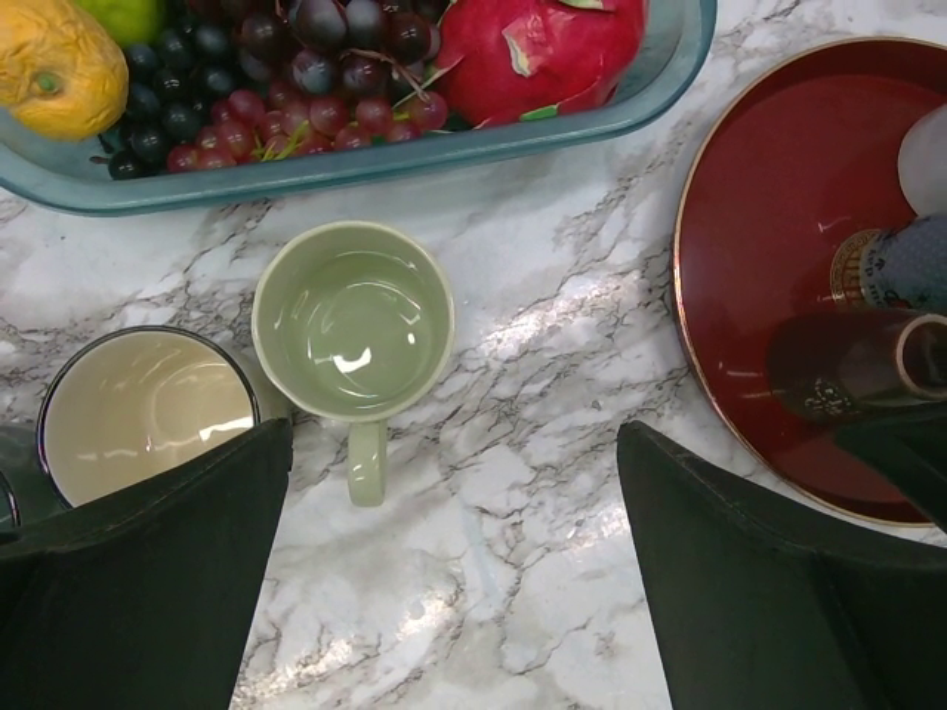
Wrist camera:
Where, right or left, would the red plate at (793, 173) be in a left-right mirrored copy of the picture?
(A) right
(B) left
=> (B) left
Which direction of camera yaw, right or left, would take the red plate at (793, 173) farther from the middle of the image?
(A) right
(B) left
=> (B) left
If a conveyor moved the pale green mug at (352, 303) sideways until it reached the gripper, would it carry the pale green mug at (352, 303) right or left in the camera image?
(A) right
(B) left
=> (A) right
